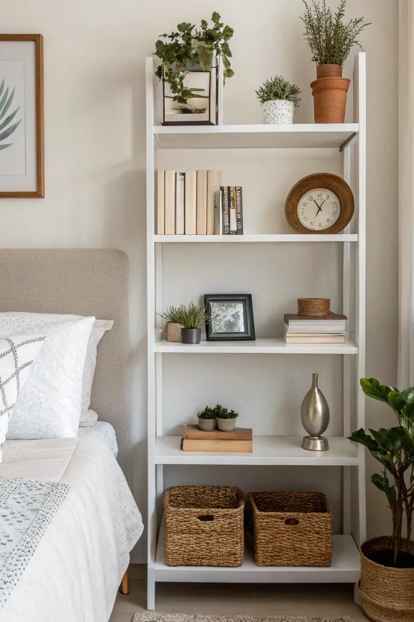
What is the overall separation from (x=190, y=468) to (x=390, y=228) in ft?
4.11

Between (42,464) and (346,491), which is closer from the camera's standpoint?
(42,464)

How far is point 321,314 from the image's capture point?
235 cm

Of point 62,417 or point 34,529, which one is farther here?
point 62,417

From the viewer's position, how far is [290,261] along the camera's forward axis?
99.8 inches

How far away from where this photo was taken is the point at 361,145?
219 centimetres

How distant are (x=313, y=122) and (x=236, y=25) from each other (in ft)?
1.63

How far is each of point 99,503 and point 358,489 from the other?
103 cm

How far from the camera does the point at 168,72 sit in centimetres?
217

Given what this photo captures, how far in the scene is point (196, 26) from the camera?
2444 mm

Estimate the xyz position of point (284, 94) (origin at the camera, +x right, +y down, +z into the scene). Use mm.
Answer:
(286, -792, 2282)

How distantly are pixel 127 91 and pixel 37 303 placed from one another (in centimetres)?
92

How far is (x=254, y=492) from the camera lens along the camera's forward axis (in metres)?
2.53

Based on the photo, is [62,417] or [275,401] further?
[275,401]

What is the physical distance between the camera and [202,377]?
8.43ft

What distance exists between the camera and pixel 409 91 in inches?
89.1

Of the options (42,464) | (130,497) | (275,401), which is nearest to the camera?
(42,464)

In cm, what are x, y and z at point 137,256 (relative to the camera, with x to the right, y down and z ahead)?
(-28, -22, 253)

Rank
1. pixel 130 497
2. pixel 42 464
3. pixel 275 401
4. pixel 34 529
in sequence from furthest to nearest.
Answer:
pixel 275 401 → pixel 130 497 → pixel 42 464 → pixel 34 529

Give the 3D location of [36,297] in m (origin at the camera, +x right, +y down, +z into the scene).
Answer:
(-0.66, -0.05, 2.43)

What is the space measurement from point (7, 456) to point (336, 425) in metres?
1.32

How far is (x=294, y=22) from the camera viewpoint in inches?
96.9

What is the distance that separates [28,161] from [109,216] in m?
0.39
